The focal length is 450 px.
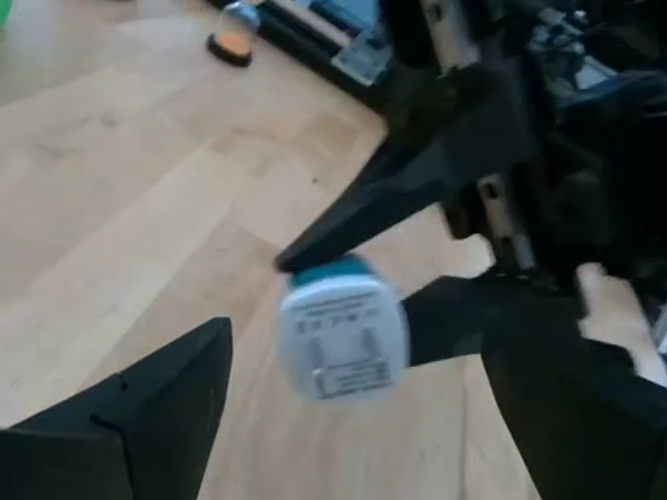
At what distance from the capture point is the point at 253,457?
0.632 feet

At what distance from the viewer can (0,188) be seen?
8.50 inches

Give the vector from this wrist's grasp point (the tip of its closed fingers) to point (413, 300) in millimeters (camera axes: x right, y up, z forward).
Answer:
(22, 3, 46)

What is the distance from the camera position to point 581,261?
151 mm

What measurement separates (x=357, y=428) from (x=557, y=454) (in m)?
0.16

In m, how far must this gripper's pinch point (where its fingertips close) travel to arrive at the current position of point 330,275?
0.01

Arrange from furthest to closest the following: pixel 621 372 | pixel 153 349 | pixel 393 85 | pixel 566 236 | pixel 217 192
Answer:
pixel 393 85 → pixel 217 192 → pixel 153 349 → pixel 566 236 → pixel 621 372

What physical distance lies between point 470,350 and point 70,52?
0.34m

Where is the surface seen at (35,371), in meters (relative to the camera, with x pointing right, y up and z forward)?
(-0.118, -0.048, 0.171)

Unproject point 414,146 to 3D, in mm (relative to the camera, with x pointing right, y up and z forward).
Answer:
(27, 35, 153)

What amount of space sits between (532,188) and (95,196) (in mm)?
217

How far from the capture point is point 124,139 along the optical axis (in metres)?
0.28

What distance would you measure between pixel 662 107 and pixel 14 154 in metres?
0.28

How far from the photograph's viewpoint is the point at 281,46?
49.2 cm

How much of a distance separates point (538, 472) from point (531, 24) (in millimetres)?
129

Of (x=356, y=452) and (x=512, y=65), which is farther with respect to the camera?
(x=356, y=452)

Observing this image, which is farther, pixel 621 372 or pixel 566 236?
pixel 566 236

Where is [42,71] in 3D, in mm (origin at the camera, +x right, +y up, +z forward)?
(-191, 117, 285)

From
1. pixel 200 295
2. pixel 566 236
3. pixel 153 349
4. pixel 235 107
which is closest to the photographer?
pixel 566 236

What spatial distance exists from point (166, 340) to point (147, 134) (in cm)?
15.7

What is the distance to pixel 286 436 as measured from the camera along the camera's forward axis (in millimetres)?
207

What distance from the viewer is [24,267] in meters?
0.20

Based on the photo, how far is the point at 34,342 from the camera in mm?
178

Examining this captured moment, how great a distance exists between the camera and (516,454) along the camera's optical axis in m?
0.27

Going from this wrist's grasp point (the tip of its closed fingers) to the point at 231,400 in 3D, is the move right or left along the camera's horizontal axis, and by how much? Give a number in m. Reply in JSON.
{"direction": "left", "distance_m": 0.053}

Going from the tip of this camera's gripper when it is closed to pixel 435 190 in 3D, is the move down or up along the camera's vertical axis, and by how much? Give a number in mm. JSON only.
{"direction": "up", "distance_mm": 37}

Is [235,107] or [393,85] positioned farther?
[393,85]
